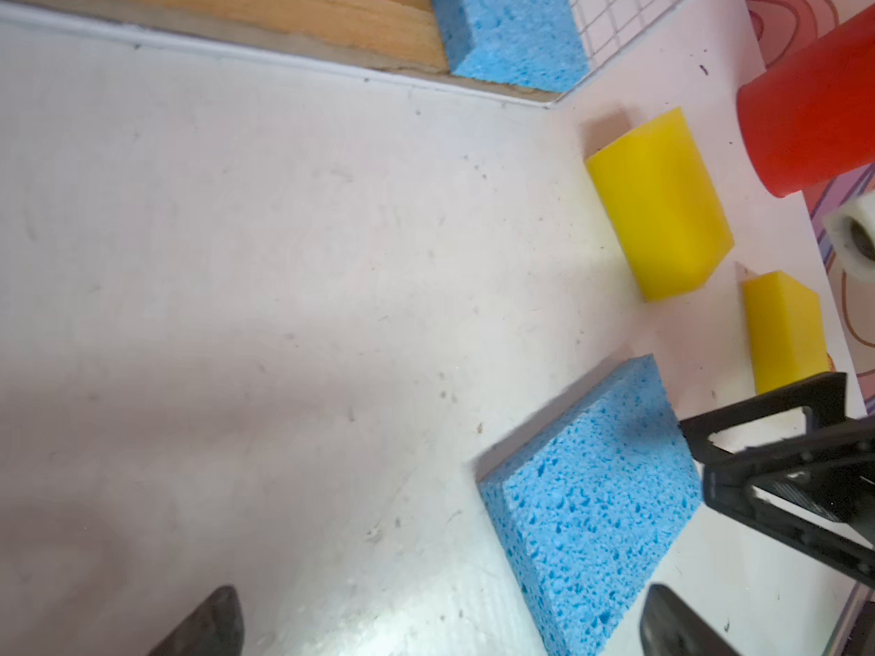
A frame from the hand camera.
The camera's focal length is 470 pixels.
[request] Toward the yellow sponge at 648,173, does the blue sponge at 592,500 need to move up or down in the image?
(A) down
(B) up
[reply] B
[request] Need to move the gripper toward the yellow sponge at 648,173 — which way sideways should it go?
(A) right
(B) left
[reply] A
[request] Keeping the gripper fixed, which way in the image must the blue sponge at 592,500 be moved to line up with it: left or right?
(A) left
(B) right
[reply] A
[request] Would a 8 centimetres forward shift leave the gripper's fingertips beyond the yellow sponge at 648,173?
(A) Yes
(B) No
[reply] B
